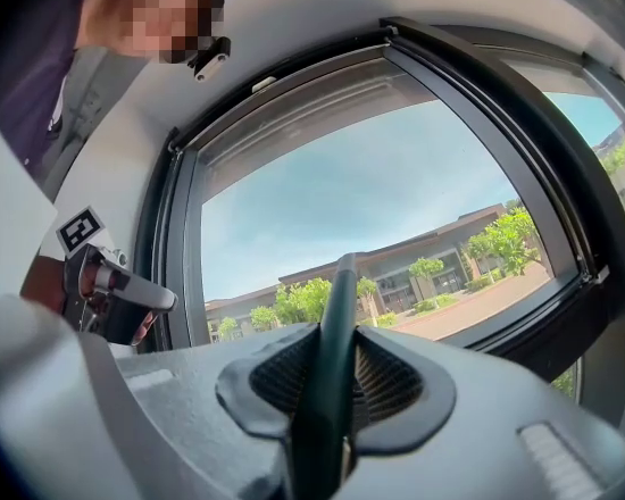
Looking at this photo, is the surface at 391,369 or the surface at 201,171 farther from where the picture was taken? the surface at 201,171
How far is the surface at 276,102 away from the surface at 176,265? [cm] 53 centimeters
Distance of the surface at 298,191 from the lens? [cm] 40 centimeters
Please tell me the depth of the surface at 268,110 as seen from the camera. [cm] 44 centimeters
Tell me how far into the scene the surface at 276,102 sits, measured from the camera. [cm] 43 centimeters
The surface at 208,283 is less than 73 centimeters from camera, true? yes
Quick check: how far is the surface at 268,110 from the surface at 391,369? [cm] 63 centimeters
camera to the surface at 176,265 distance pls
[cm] 40 centimeters
